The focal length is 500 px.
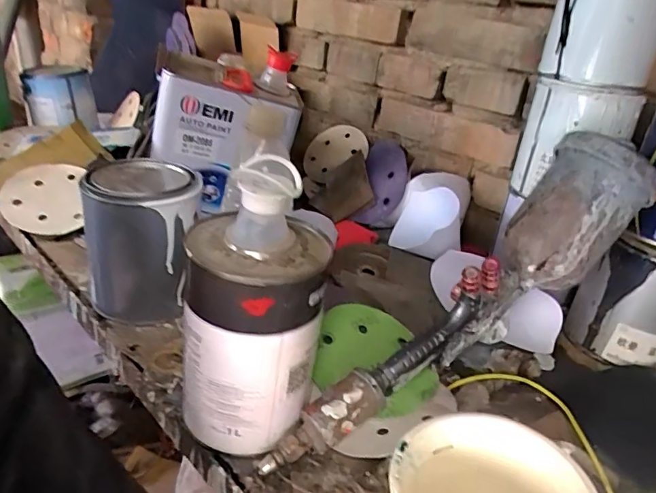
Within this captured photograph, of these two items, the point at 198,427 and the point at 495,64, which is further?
the point at 495,64

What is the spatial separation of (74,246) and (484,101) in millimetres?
576

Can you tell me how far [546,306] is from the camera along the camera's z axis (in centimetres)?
53.8

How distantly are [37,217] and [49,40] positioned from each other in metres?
1.31

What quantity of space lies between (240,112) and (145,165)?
0.477 ft

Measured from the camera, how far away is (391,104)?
827 millimetres

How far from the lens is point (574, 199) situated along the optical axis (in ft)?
1.43

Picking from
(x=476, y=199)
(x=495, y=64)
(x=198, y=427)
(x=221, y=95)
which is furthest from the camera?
(x=476, y=199)

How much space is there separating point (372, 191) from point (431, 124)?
14.5 centimetres

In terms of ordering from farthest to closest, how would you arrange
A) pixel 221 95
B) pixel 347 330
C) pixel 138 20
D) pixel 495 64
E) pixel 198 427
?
pixel 138 20 > pixel 495 64 > pixel 221 95 > pixel 347 330 > pixel 198 427

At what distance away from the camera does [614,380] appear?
496 millimetres

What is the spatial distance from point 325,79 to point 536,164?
1.643 ft

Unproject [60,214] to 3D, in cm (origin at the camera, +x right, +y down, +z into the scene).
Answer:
(-33.8, -4.0, 62.6)

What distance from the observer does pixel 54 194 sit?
647 mm

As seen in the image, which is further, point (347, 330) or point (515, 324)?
point (515, 324)

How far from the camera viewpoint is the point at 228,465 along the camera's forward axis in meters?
0.36

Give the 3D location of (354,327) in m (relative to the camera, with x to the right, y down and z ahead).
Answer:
(0.025, 0.077, 0.468)

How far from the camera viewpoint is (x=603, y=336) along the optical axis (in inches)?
20.24

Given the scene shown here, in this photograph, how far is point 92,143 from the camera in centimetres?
70.9

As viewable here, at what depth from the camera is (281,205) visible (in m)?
0.31

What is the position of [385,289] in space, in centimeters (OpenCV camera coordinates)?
(6.4, 4.8, 55.0)

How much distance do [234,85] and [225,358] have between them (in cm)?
38.8
